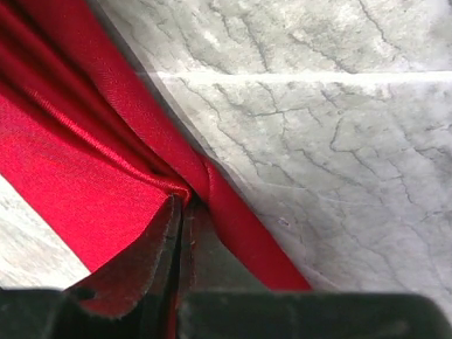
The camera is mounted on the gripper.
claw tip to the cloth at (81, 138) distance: 40 mm
